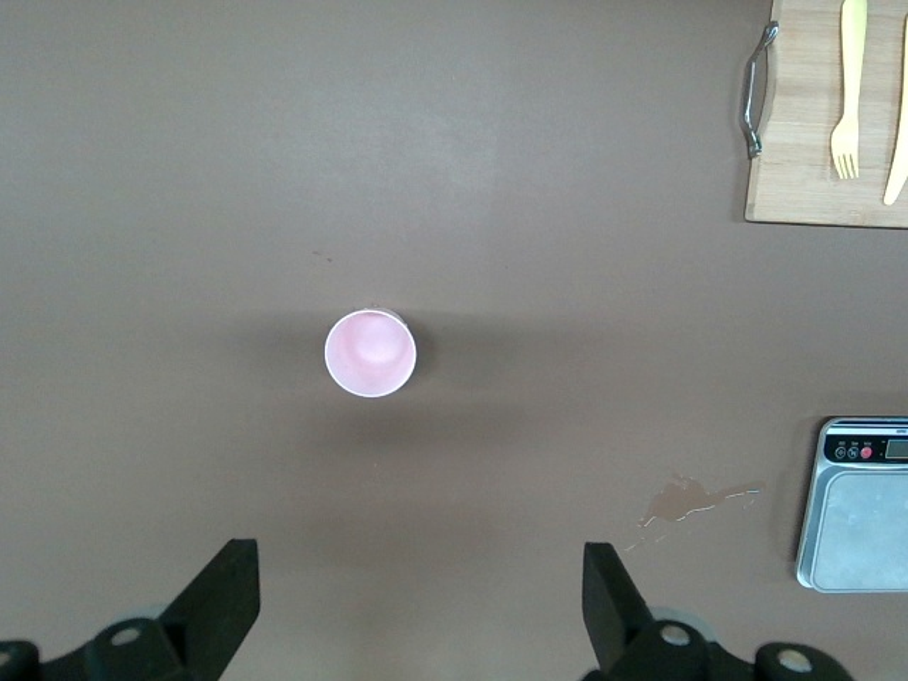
**camera to the pink cup near 371,346 distance pls
Roughly is fine. Tell me briefly.**
546mm or so.

**In the wrist camera image, what side-to-side and up-down translation aligns the tool tip with the pink cup near 371,346? Roughly is fine. Answer in a sentence.**
77mm left and 28mm up should do it.

